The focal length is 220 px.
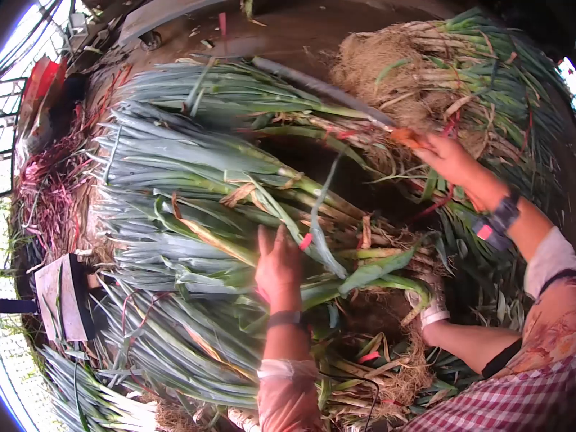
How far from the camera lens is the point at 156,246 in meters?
0.45

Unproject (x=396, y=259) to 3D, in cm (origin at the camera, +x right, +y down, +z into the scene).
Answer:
(19.9, 7.8, 36.7)

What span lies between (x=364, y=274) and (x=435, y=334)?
329mm

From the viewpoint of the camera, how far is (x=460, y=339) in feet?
1.16

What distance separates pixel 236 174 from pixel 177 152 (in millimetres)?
148

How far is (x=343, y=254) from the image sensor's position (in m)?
0.41

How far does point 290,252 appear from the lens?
39.5 cm

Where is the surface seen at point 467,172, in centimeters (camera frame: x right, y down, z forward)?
(27.1, -6.9, 24.9)

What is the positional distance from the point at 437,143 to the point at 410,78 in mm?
303

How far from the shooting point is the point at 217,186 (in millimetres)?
433

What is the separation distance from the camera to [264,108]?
490mm

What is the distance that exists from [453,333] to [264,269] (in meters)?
0.50

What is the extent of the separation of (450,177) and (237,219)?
39.2 cm

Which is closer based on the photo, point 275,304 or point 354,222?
point 275,304

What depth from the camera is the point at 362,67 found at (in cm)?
53.8

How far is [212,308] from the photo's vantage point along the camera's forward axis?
44.6cm

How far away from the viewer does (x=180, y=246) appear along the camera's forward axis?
1.444 feet

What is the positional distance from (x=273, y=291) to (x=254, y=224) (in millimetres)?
143

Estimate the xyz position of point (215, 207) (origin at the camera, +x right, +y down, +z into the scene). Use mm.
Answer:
(-141, -18, 421)
